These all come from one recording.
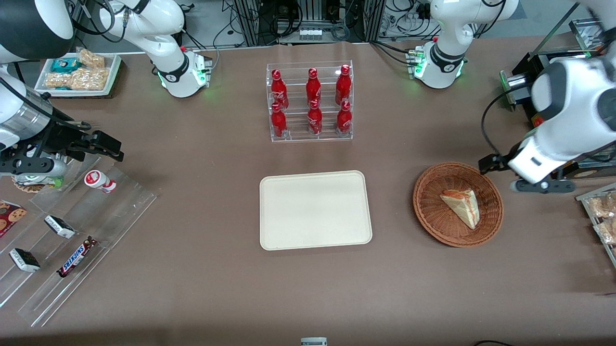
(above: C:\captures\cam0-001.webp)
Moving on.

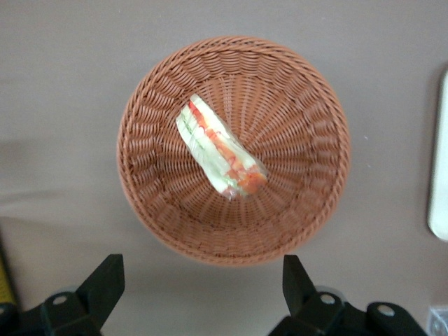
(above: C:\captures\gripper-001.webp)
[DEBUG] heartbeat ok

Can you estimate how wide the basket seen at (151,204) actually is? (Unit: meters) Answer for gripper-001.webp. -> Around 0.287 m, I'd say.
